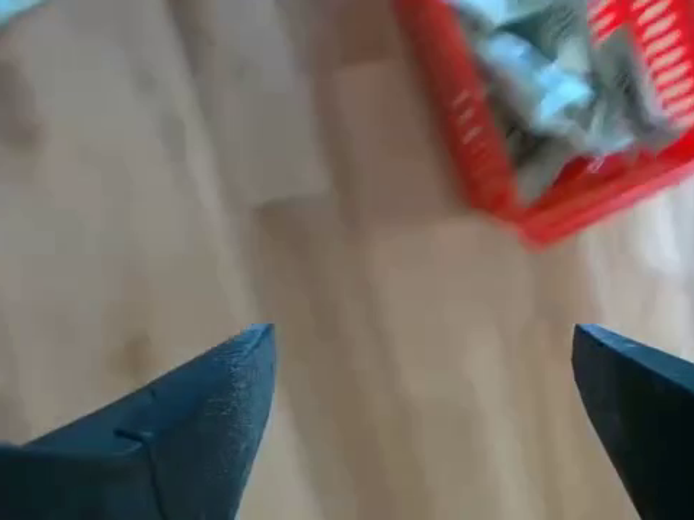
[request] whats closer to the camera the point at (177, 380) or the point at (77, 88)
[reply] In the depth comparison of the point at (177, 380) and the point at (77, 88), the closer one is the point at (177, 380).
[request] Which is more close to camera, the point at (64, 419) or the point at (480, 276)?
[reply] Between the point at (64, 419) and the point at (480, 276), the one that comes first in depth is the point at (64, 419).
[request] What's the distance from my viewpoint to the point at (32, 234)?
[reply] The z-distance from the camera to the point at (32, 234) is 18.5 cm.
